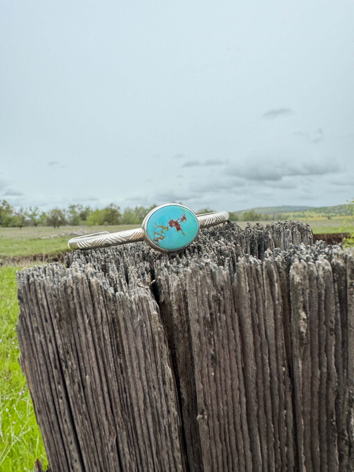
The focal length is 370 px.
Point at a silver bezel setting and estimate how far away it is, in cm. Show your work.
Location: (152, 242)
Endpoints: (144, 238), (196, 216)
Size in pixels = √((196 − 144)² + (238 − 216)²) = 56 px
True size ≈ 2.1 cm
Distance from the camera = focal length × true size / size in pixels = 370 × 2.1 / 56 = 13.9 cm
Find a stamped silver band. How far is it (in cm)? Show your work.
Location: (137, 233)
Endpoints: (67, 245), (227, 216)
Size in pixels = √((227 − 67)² + (245 − 216)²) = 163 px
True size ≈ 6.5 cm
Distance from the camera = focal length × true size / size in pixels = 370 × 6.5 / 163 = 14.8 cm
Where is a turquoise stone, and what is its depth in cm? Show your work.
Location: (172, 227)
Endpoints: (146, 230), (198, 224)
Size in pixels = √((198 − 146)² + (230 − 224)²) = 52 px
True size ≈ 1.9 cm
Distance from the camera = focal length × true size / size in pixels = 370 × 1.9 / 52 = 13.5 cm
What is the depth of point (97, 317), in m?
0.100
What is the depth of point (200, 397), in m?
0.097
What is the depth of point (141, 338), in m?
0.097
